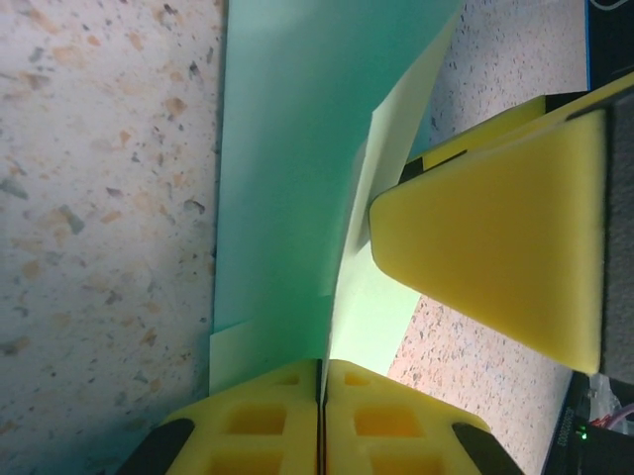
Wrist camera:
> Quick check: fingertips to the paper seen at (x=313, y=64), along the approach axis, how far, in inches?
1.7 in
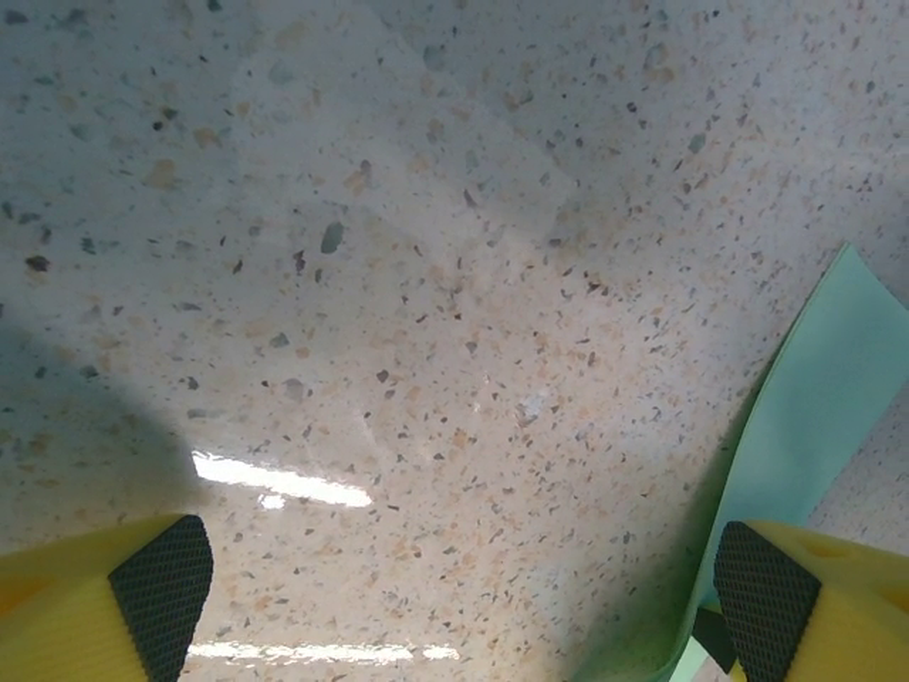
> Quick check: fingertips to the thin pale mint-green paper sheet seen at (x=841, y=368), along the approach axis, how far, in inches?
4.2 in
